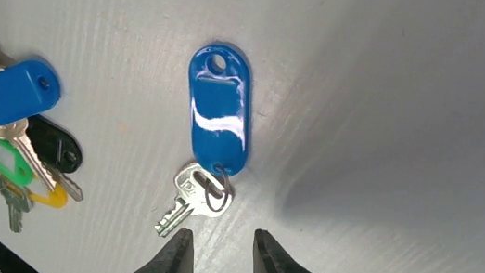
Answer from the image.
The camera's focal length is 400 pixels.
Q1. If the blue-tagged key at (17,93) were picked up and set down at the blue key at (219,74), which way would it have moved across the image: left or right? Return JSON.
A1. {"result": "right"}

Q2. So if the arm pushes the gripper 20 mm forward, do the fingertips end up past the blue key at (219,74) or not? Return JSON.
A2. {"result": false}

